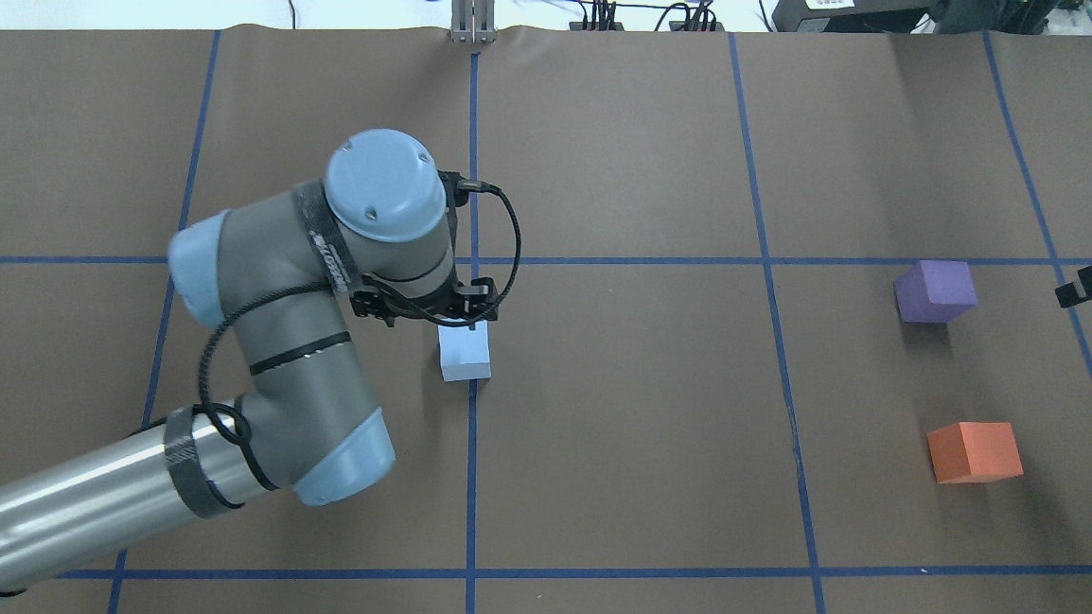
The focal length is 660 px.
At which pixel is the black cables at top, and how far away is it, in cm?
(596, 16), 114.0 cm
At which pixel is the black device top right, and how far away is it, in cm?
(790, 16), 115.4 cm
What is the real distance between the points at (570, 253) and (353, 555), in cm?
47.5
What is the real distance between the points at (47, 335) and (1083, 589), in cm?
129.0
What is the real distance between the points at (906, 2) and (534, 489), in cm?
106.0
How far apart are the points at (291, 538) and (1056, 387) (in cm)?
97.5
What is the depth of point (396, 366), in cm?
84.9
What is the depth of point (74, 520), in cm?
44.1
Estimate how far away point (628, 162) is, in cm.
96.3
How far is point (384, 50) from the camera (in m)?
1.027
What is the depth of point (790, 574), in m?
0.762
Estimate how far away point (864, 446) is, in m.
0.817
